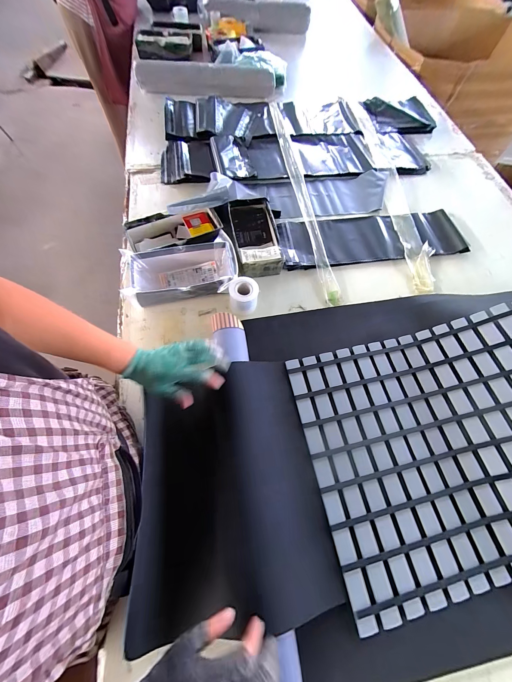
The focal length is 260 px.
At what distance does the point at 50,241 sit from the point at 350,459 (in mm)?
1833

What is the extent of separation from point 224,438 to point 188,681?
11.28 inches

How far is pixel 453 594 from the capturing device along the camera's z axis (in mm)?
403

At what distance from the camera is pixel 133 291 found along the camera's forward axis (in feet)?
1.770

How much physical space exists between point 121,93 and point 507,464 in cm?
185.9

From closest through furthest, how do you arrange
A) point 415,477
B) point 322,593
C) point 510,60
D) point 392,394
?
point 322,593 → point 415,477 → point 392,394 → point 510,60

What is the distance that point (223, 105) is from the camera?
0.859m

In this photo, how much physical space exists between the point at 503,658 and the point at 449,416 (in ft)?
1.139

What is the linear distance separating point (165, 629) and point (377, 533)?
349mm

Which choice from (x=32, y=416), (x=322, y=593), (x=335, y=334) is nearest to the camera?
(x=32, y=416)

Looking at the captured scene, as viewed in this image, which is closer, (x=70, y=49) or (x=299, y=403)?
(x=299, y=403)

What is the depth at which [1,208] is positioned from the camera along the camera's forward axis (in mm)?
1337

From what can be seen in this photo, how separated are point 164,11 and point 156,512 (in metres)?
1.548

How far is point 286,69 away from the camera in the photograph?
1015 millimetres

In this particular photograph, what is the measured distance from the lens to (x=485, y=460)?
47.5 centimetres

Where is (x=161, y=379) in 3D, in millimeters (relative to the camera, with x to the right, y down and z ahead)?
(-159, 64, 435)

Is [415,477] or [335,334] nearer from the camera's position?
[415,477]

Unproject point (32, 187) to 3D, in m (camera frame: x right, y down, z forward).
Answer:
(-1.247, -0.856, 1.437)

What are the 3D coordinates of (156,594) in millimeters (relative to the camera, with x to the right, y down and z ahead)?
(-149, 381, 386)

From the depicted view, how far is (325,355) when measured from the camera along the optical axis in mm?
562

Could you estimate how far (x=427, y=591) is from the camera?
40.2cm

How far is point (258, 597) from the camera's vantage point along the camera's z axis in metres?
0.379

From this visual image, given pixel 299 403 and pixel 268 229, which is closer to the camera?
pixel 299 403
